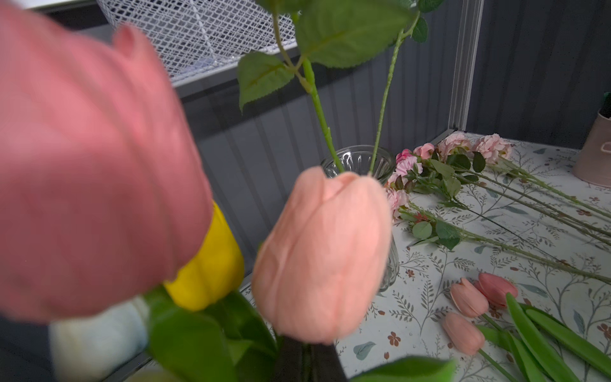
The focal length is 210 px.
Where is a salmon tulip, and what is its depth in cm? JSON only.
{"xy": [469, 300], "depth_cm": 28.6}
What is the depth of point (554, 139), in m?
0.561
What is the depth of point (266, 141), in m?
0.389
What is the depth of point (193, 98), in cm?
30.8
